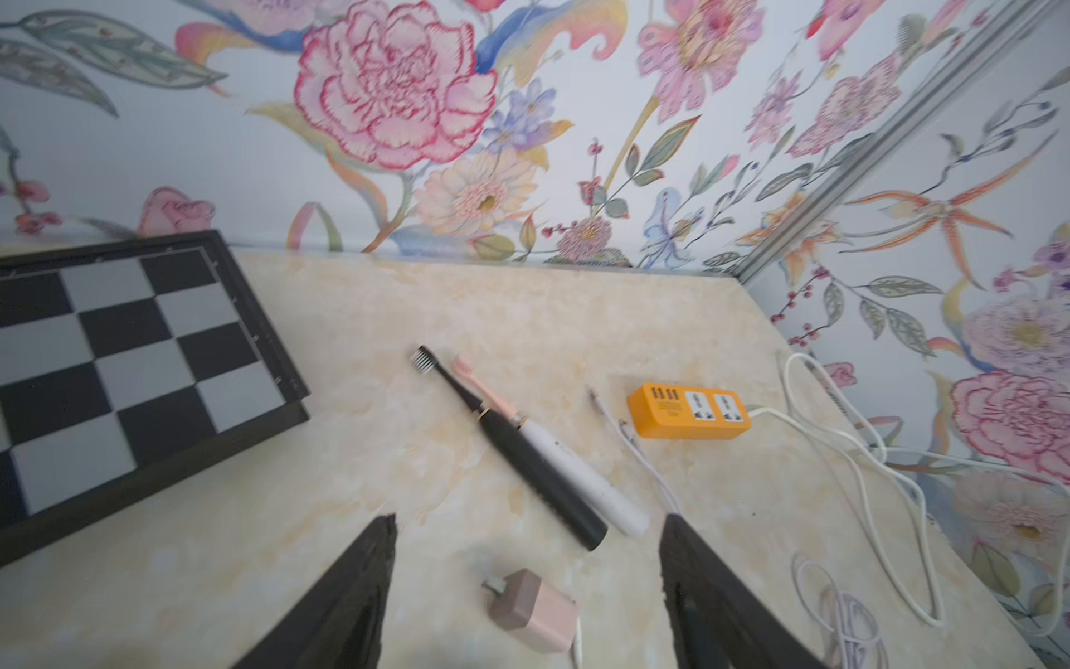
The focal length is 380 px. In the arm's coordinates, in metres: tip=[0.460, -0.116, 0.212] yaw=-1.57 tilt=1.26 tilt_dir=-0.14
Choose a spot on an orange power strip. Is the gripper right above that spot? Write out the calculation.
Orange power strip: at (688, 410)
Spot straight below the gripper: (397, 637)
Error right in the picture ≈ 0.270 m
Error up in the picture ≈ 0.198 m
Picture right, in the arm's axes = (cos(yaw), sin(yaw)) = (cos(-1.57), sin(-1.57)) = (0.001, -1.000)
Picture up, in the arm's axes = (-sin(yaw), cos(yaw)) = (1.000, 0.001)
Move = error right * picture right + error up * picture up = 0.270 * (0.001, -1.000) + 0.198 * (1.000, 0.001) = (0.198, -0.270) m
New position = tip + move = (0.460, -0.116) + (0.198, -0.270) = (0.658, -0.386) m
Distance to move = sqrt(0.198^2 + (-0.270)^2) = 0.335 m
Lined up (within 0.02 m)? 0.335 >= 0.02, so no
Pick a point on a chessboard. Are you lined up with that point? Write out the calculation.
Chessboard: at (117, 358)
Spot straight below the gripper: (397, 637)
Error right in the picture ≈ -0.194 m
Error up in the picture ≈ 0.111 m
Picture right, in the arm's axes = (cos(yaw), sin(yaw)) = (cos(-1.57), sin(-1.57)) = (0.001, -1.000)
Picture up, in the arm's axes = (-sin(yaw), cos(yaw)) = (1.000, 0.001)
Move = error right * picture right + error up * picture up = -0.194 * (0.001, -1.000) + 0.111 * (1.000, 0.001) = (0.111, 0.194) m
New position = tip + move = (0.460, -0.116) + (0.111, 0.194) = (0.571, 0.078) m
Distance to move = sqrt(0.111^2 + 0.194^2) = 0.224 m
Lined up (within 0.02 m)? 0.224 >= 0.02, so no
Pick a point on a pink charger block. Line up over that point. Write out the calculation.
Pink charger block: at (533, 610)
Spot straight below the gripper: (397, 637)
Error right in the picture ≈ 0.073 m
Error up in the picture ≈ 0.012 m
Picture right, in the arm's axes = (cos(yaw), sin(yaw)) = (cos(-1.57), sin(-1.57)) = (0.001, -1.000)
Picture up, in the arm's axes = (-sin(yaw), cos(yaw)) = (1.000, 0.001)
Move = error right * picture right + error up * picture up = 0.073 * (0.001, -1.000) + 0.012 * (1.000, 0.001) = (0.012, -0.073) m
New position = tip + move = (0.460, -0.116) + (0.012, -0.073) = (0.472, -0.189) m
Distance to move = sqrt(0.012^2 + (-0.073)^2) = 0.074 m
Lined up to begin with (within 0.02 m)? 0.074 >= 0.02, so no
